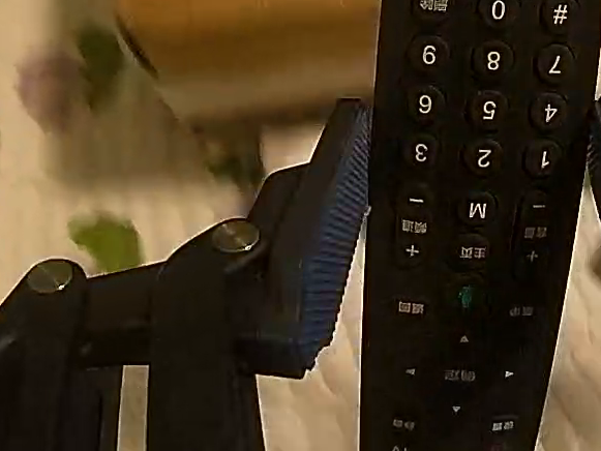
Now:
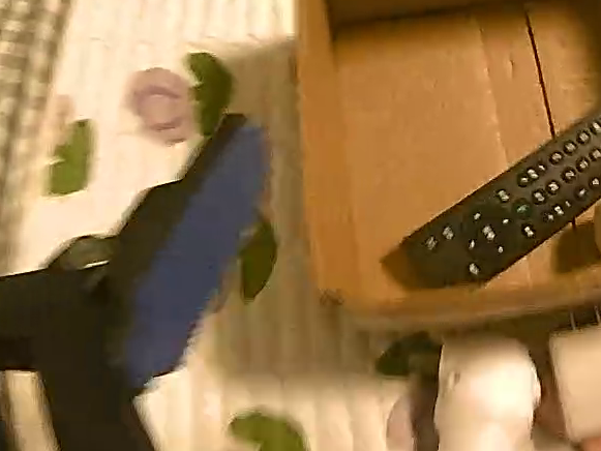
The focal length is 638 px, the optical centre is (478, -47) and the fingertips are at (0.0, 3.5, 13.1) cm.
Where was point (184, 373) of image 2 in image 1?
[34, 187]
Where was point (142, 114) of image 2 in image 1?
out of view
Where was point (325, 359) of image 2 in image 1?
[163, 166]
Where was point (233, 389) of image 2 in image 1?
[77, 198]
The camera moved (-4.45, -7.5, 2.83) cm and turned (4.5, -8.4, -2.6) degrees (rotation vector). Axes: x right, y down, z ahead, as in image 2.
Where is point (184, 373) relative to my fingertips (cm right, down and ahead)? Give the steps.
In image 1: (34, 187)
Lens distortion: too large to triangulate
Depth ≈ 22.9 cm
Right of the camera ≈ -13.9 cm
Down from the camera ≈ 19.8 cm
From the fingertips = (right, down, depth) − fingertips = (-13.9, 19.8, 22.9) − (0.0, 3.5, 13.1) = (-13.9, 16.3, 9.8) cm
Would closing now pinch that exact spot? no
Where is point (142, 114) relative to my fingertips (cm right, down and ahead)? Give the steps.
In image 1: out of view, so can't triangulate
Depth ≈ 31.3 cm
Right of the camera ≈ -18.8 cm
Down from the camera ≈ 9.0 cm
From the fingertips = (right, down, depth) − fingertips = (-18.8, 9.0, 31.3) − (0.0, 3.5, 13.1) = (-18.8, 5.5, 18.2) cm
Would closing now pinch that exact spot? no
